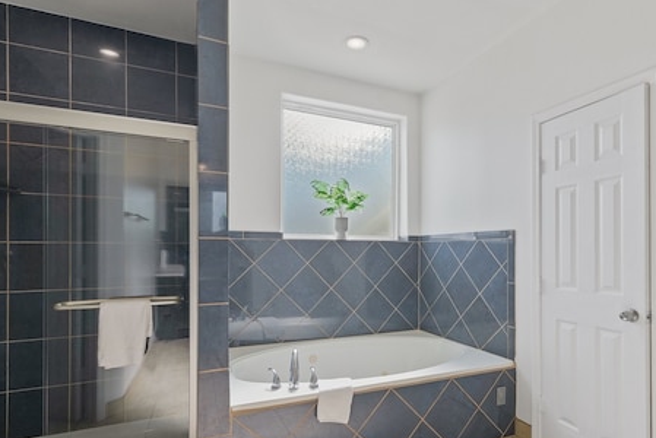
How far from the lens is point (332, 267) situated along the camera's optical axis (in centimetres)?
305

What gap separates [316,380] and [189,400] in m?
0.60

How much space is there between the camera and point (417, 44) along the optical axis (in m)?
2.68

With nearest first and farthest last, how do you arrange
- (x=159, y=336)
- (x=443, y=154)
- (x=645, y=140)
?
(x=645, y=140)
(x=159, y=336)
(x=443, y=154)

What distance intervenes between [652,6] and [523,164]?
930 millimetres

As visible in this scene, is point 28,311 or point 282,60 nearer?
point 28,311

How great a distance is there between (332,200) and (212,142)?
55.7 inches

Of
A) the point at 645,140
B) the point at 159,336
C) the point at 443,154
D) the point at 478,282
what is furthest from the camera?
the point at 443,154

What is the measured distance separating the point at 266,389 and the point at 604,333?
1.70m

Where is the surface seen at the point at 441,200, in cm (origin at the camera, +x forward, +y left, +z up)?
(310, -93, 14)

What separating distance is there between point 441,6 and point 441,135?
105 centimetres

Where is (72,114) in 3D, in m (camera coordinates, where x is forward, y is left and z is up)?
(1.86, 1.09, 0.44)

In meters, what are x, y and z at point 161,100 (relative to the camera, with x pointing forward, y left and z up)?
(2.84, 1.10, 0.78)

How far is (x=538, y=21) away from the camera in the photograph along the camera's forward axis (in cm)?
230

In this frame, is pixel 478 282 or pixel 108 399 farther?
pixel 478 282

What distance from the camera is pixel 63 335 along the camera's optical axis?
6.94 feet

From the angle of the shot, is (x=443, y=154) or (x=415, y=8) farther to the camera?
(x=443, y=154)

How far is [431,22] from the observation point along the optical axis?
2438 mm

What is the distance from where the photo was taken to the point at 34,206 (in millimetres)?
2362

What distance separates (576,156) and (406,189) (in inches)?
59.4

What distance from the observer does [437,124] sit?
3215 millimetres

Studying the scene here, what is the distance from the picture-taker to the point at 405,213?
3361 millimetres

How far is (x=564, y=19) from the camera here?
2.13 meters
